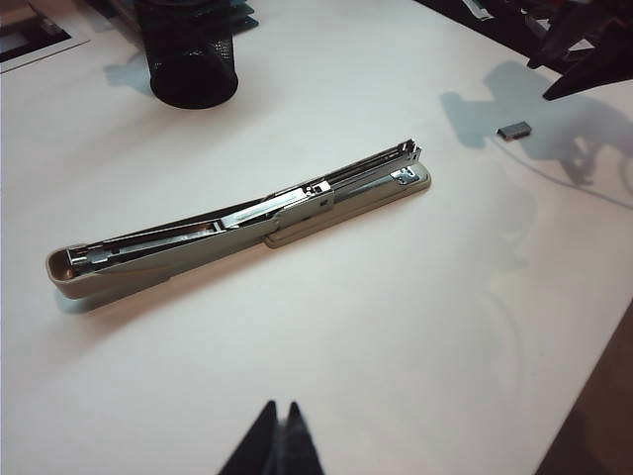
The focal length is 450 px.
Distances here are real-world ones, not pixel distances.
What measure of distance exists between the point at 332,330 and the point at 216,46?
0.276 m

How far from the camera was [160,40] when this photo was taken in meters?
0.384

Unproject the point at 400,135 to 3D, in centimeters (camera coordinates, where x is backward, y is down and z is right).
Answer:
(-42.9, -9.9, 7.2)

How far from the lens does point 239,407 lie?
268 mm

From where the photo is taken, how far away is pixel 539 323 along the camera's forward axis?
322 millimetres

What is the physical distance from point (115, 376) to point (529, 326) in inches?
10.88

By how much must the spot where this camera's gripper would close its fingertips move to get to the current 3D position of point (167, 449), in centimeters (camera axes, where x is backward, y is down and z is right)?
(-15.6, 8.0, -7.8)

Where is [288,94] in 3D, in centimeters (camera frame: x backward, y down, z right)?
(-44.8, -14.4, -3.7)

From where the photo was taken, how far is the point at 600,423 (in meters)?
0.284

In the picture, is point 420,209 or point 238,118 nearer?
point 420,209

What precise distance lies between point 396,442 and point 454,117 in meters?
0.319

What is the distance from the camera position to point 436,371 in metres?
0.293

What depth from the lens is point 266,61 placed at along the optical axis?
47.7cm

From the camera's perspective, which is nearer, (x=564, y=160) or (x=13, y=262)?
(x=13, y=262)

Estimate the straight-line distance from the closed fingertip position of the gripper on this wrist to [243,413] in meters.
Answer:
0.188

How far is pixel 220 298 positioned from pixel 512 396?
0.202 m

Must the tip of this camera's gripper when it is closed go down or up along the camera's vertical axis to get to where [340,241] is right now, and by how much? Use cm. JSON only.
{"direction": "up", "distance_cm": 3.5}

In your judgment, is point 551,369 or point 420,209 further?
point 420,209

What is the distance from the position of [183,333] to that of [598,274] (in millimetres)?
314

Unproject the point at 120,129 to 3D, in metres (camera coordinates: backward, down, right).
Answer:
(-0.396, -0.096, -0.180)

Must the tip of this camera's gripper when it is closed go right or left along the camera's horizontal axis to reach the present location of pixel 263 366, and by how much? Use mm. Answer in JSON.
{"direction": "left", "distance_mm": 30}

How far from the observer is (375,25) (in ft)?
1.784

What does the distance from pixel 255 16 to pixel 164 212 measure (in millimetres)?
304

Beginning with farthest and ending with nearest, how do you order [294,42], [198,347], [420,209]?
[294,42]
[420,209]
[198,347]

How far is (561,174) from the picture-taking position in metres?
0.418

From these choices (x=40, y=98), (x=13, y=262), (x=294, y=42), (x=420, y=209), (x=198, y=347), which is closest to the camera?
(x=198, y=347)

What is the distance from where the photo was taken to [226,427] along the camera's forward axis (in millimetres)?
261
